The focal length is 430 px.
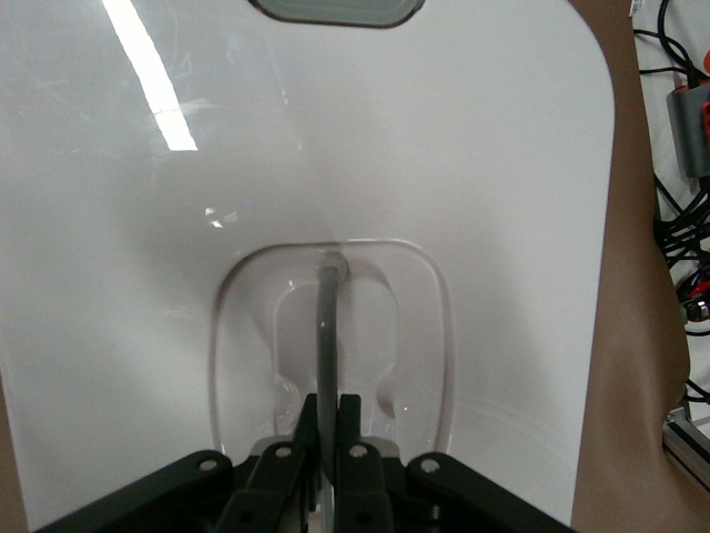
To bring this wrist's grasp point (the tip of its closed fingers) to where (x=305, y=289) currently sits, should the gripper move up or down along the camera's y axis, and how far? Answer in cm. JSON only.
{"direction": "up", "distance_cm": 5.5}

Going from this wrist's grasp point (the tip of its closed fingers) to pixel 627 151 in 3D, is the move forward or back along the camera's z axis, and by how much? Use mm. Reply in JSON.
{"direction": "forward", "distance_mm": 292}

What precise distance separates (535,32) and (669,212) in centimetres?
45.0

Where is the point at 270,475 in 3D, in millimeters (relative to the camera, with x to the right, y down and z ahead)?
(-21, 50, 104)

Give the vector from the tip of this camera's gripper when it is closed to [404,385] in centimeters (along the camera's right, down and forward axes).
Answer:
(2.9, -1.4, 1.5)

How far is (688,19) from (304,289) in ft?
1.65

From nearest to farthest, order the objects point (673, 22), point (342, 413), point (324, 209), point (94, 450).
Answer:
1. point (342, 413)
2. point (324, 209)
3. point (94, 450)
4. point (673, 22)

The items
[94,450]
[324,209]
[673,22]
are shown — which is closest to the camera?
[324,209]

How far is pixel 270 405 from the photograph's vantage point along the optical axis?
17.9 cm

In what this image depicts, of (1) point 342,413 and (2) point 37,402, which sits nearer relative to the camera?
(1) point 342,413

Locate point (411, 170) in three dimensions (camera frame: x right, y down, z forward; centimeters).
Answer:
(2.0, -3.8, 16.1)

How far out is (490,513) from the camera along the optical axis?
3.61 inches

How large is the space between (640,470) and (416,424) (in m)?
0.59

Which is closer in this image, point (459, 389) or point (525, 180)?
point (525, 180)

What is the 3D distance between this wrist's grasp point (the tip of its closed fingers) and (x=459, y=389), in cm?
5.7

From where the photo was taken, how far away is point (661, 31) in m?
0.43

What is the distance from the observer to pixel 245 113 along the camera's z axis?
6.00 inches

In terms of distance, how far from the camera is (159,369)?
177 mm

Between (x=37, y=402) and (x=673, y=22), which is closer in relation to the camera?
(x=37, y=402)

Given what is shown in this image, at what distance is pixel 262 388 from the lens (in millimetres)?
179

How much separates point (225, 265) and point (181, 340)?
37 mm

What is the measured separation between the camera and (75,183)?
0.16m

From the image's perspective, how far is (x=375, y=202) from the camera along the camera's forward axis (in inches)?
6.49

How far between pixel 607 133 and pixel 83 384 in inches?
8.98

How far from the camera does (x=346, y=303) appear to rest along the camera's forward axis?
0.17 meters

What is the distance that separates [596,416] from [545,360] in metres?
0.48

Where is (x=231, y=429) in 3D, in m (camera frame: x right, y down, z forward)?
(-0.054, 0.067, 0.183)
